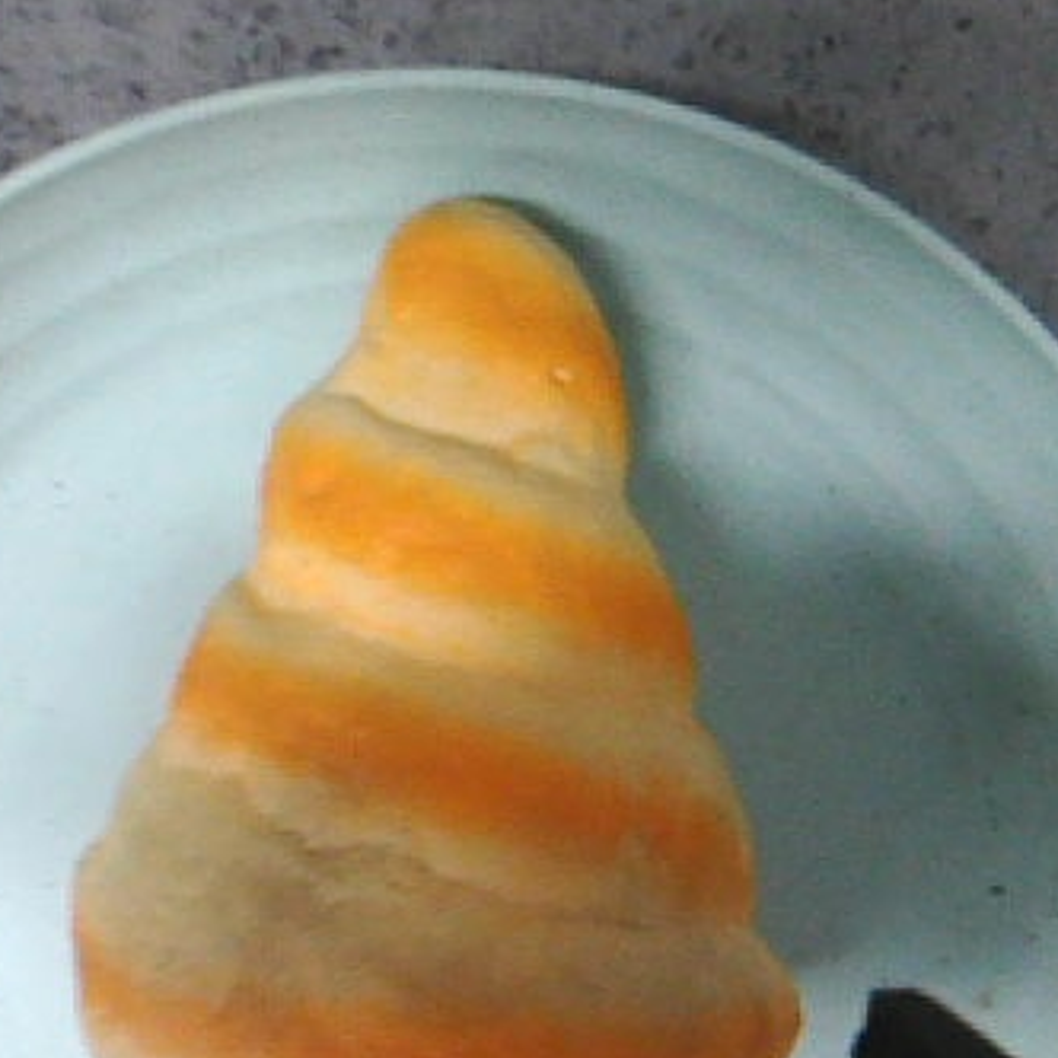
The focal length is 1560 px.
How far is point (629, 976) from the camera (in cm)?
16.6
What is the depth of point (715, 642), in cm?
21.0
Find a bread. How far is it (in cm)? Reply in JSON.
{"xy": [428, 979], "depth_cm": 16.1}
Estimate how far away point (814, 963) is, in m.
0.212
